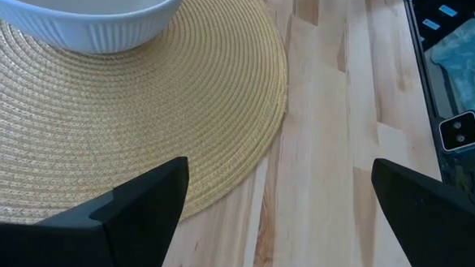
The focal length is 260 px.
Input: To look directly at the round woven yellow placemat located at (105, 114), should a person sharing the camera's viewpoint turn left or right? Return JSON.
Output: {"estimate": "left"}
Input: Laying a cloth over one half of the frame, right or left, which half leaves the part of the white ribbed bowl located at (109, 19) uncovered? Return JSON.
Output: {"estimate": "right"}
